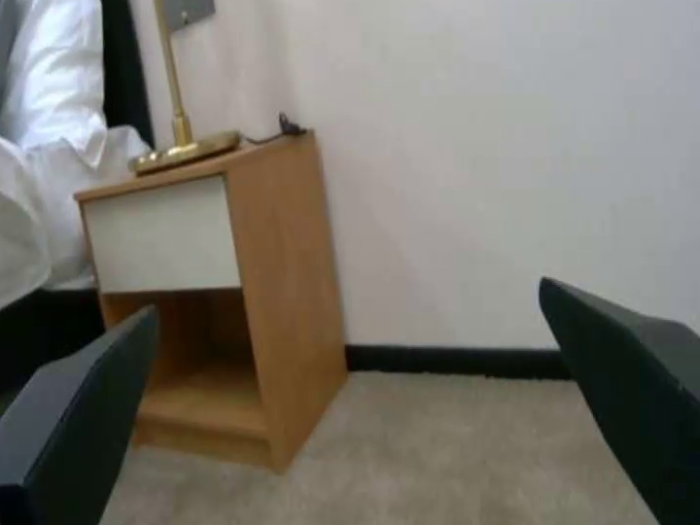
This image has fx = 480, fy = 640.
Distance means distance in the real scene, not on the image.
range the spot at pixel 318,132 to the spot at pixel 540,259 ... 48.5 cm
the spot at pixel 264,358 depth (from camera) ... 83.7 cm
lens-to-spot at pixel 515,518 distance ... 69.7 cm
